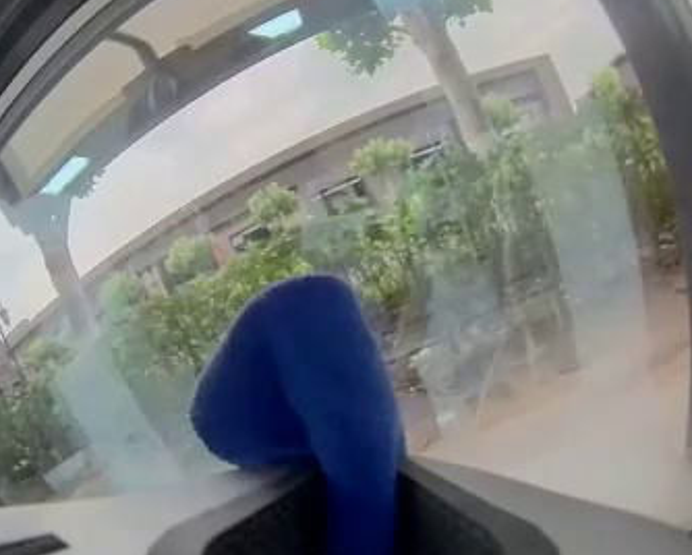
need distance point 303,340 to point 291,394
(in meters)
0.018 meters.
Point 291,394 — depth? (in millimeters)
95 millimeters.
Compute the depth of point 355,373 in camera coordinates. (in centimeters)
9.3 centimeters.
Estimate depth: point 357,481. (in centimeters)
7.9 centimeters.
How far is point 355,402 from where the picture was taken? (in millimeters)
88 millimeters.
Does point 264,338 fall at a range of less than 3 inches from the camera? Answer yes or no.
No.
